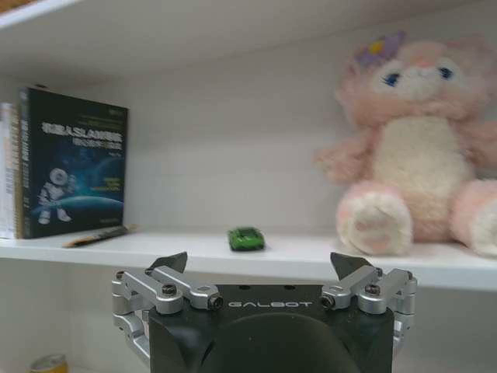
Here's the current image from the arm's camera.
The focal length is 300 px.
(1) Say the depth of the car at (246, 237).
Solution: around 34.0 cm
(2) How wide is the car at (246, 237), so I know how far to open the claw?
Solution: around 4.4 cm
